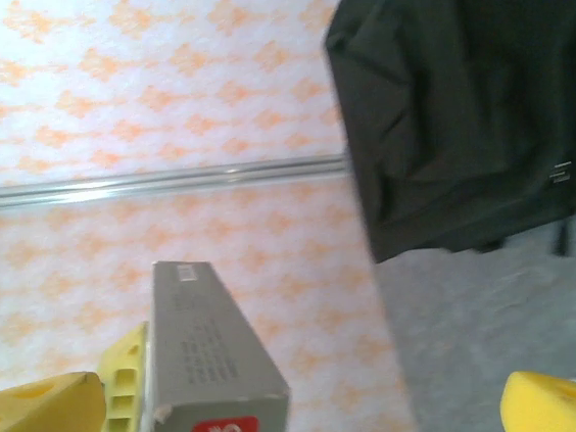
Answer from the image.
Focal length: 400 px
The gripper lines up with the grey marker box at 217,391 by moving to the left.
the bag at 482,105 is the destination; in depth from the camera, the grey marker box at 217,391 goes farther
Which way the grey marker box at 217,391 moves to reach the bag at 482,105, left or right in the image: right.
Gripper direction (vertical, image) to get closer to the bag at 482,105: up.
Considering only the image's vertical axis, the way the bag at 482,105 lies from the grey marker box at 217,391 is up.
